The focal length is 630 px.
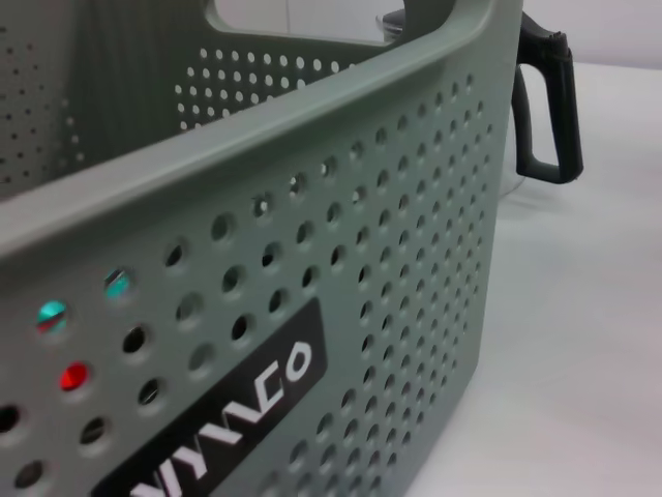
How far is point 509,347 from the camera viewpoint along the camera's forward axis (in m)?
0.297

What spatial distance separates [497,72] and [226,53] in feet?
0.560

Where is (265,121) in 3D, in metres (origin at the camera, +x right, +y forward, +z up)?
(-0.009, 0.098, 0.020)

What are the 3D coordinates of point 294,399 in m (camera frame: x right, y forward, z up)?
(-0.006, 0.135, -0.031)

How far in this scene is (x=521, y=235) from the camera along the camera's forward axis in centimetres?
38.9

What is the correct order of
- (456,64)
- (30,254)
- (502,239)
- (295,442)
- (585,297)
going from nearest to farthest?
(30,254)
(295,442)
(456,64)
(585,297)
(502,239)

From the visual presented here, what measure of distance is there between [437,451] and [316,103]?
178 millimetres

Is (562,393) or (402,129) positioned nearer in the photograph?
(402,129)

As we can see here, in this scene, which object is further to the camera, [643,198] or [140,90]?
[643,198]

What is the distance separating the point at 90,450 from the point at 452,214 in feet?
0.420

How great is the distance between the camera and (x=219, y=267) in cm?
10.6

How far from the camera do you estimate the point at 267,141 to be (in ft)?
0.319

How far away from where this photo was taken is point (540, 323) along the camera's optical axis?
31.2 centimetres

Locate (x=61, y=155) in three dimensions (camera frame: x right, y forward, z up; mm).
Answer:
(-142, 344, 52)

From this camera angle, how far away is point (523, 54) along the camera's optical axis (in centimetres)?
37.6

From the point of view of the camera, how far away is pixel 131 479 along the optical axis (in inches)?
4.00

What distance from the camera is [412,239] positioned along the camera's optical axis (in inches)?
6.64

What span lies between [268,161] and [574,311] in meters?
0.255

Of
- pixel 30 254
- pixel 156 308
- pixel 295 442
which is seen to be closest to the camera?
pixel 30 254

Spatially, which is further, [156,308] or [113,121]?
[113,121]

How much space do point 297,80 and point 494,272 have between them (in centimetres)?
15.2

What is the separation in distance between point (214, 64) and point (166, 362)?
257 mm

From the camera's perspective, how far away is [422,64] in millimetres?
131
